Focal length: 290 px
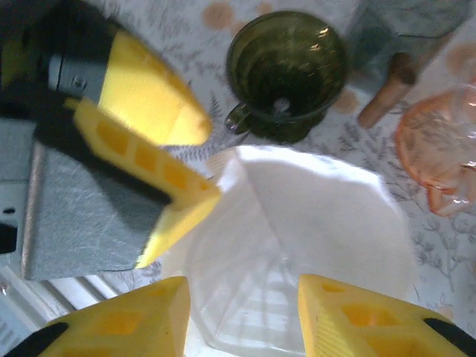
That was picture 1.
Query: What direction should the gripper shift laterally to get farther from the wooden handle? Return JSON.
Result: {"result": "left"}
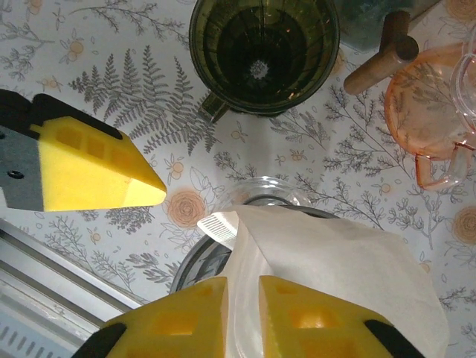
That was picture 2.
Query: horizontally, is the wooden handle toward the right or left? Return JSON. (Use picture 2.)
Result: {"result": "right"}
